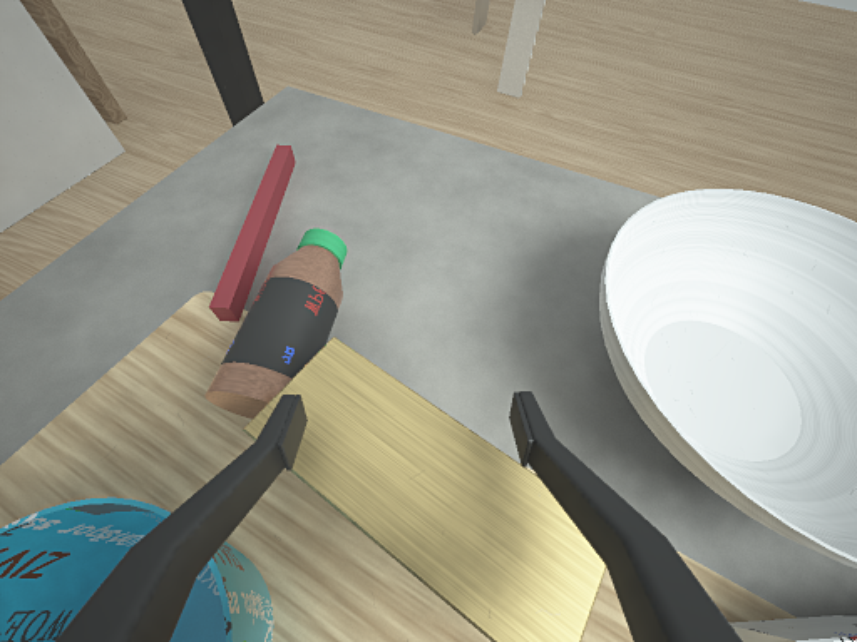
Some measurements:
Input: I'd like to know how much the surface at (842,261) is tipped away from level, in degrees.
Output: 62
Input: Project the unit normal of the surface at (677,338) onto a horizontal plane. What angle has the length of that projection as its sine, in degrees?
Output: 0
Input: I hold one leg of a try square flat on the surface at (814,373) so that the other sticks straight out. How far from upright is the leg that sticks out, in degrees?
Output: 36
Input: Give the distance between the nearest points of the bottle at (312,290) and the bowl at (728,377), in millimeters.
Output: 146
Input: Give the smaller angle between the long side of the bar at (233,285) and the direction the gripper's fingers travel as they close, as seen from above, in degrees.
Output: 88
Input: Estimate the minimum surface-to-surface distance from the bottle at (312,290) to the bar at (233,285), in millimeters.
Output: 21
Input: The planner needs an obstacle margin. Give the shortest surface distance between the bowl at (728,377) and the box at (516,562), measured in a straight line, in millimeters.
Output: 55
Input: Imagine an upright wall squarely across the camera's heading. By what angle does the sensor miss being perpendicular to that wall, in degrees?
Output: 32
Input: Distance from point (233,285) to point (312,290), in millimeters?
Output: 67
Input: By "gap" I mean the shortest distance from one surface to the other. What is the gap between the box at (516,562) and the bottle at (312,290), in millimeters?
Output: 16
